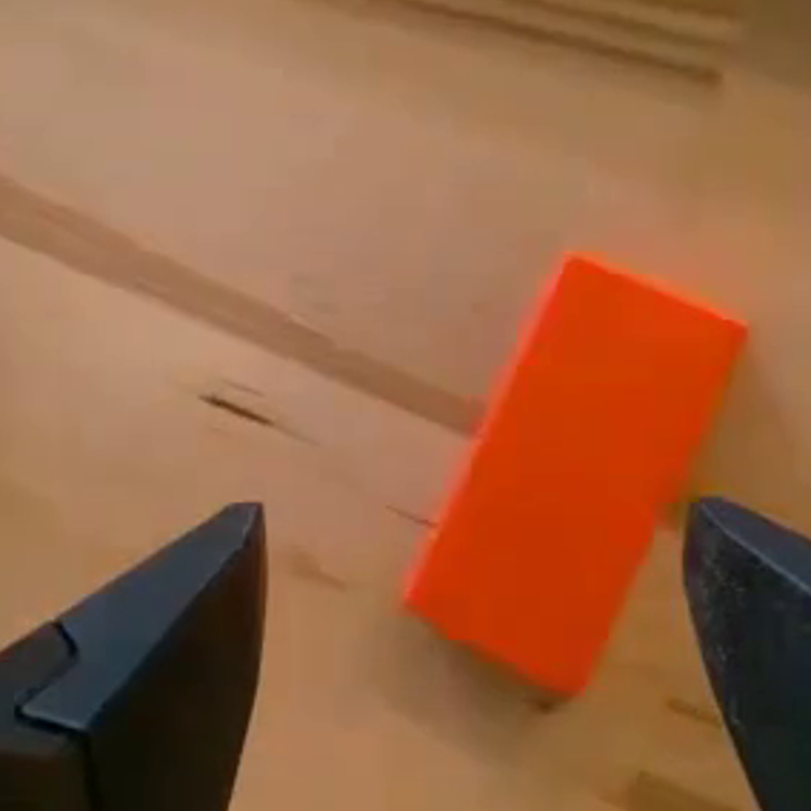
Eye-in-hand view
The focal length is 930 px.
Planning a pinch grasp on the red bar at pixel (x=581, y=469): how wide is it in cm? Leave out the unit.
3

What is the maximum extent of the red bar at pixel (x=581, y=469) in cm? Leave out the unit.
6

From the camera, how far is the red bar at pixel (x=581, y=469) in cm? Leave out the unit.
14

